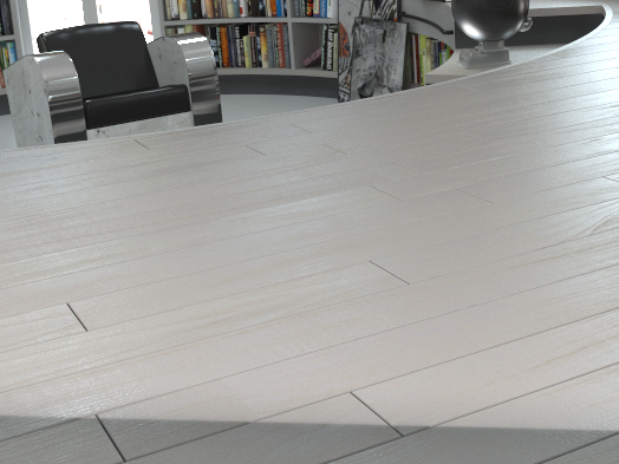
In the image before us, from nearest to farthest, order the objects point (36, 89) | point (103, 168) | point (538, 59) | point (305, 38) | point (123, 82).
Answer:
point (103, 168) → point (538, 59) → point (36, 89) → point (123, 82) → point (305, 38)

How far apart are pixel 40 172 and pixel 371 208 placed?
2.92 feet

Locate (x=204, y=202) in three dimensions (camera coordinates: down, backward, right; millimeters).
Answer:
(-62, -2163, -213)

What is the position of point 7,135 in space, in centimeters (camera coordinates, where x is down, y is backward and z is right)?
(-58, -627, -178)

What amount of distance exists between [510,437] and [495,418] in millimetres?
46

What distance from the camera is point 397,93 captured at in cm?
309

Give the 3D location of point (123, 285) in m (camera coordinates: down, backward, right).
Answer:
(0.08, -1.75, -0.30)

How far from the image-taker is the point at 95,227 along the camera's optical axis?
206 centimetres

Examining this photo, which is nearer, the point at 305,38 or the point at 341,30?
the point at 341,30

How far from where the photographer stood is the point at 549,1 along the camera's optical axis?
5.00 meters

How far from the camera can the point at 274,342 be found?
1.48 metres

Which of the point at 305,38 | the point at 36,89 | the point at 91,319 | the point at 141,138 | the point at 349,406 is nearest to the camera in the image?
the point at 349,406

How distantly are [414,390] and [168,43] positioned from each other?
397 centimetres

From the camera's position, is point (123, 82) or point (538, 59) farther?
point (123, 82)

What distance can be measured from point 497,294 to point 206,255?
54 centimetres

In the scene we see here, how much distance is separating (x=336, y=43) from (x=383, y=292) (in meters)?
5.01

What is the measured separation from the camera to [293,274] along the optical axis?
5.67ft

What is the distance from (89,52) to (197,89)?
63cm

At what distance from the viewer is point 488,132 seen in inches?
100

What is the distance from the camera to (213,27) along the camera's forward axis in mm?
6920

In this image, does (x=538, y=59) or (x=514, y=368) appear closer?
(x=514, y=368)

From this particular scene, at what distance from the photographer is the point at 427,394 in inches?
51.2

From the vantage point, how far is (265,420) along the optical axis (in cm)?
128
